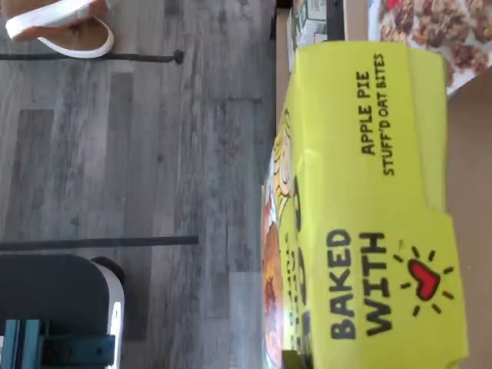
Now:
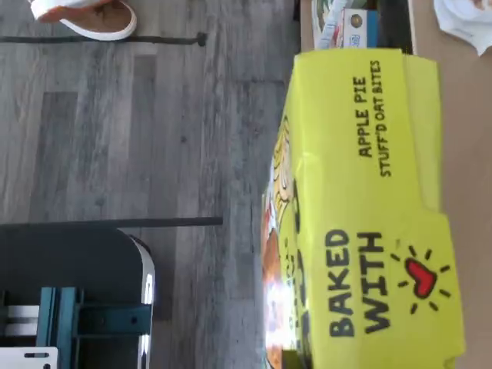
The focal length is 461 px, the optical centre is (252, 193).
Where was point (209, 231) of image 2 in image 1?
[184, 250]
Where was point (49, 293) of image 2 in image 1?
[13, 325]
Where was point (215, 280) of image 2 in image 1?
[190, 299]
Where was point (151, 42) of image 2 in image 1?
[128, 60]
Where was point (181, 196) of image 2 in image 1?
[156, 215]
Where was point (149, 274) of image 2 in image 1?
[117, 302]
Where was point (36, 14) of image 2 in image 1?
[11, 34]
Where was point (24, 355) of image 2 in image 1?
out of view
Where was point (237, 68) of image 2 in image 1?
[214, 87]
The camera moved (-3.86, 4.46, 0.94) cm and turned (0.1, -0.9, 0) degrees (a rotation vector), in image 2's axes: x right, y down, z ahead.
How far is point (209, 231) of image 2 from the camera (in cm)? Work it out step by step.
Match in image 1: (184, 250)
Lens distortion: small
With the camera's turn undone = (184, 250) rotated by (-0.1, 0.9, 0) degrees = (191, 251)
Parallax in y = 251 − 231 = 20 px
Pixels from centre = 251 − 193 = 58 px
Depth = (focal length × move down − pixels from centre × move ahead) / parallax = (461 × 4.46 − 58 × 0.94) / 20 = (2056.06 − 54.52) / 20 = 2001.54 / 20 = 100.1 cm
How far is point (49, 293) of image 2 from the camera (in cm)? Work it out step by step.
Match in image 1: (13, 325)
Lens distortion: small
With the camera's turn undone = (13, 325) rotated by (-0.1, 0.9, 0) degrees = (22, 325)
Parallax in y = 325 − 293 = 32 px
Pixels from centre = 325 − 193 = 132 px
Depth = (focal length × move down − pixels from centre × move ahead) / parallax = (461 × 4.46 − 132 × 0.94) / 32 = (2056.06 − 124.08) / 32 = 1931.98 / 32 = 60.4 cm
